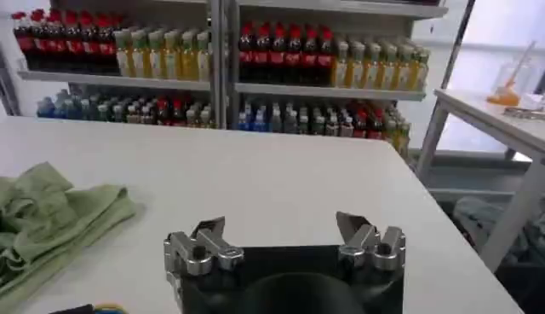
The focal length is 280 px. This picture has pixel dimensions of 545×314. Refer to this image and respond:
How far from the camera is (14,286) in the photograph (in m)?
0.28

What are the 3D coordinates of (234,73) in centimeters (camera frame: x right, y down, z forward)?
(-18.7, -40.0, 127.5)

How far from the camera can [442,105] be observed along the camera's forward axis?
1.15 m

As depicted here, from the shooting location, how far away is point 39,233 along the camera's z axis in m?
0.32

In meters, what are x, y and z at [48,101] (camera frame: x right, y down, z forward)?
(-1.136, -0.307, 1.397)

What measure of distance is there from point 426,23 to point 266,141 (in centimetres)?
144.1

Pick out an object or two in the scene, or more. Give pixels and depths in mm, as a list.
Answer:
- clothes (50, 213): 339 mm

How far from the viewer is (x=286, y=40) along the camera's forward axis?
1.26 metres

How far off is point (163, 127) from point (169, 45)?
2.540 ft

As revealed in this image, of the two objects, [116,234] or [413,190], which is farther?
[413,190]

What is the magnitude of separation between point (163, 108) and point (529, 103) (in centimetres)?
150.3

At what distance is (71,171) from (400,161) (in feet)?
1.98

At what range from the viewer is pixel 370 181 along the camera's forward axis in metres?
0.50

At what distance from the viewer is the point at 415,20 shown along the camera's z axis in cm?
148.6

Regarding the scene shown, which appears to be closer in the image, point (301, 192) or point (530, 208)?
point (301, 192)

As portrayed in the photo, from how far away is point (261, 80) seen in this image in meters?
1.31

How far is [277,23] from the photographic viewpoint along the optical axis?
4.649ft

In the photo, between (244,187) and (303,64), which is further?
(303,64)
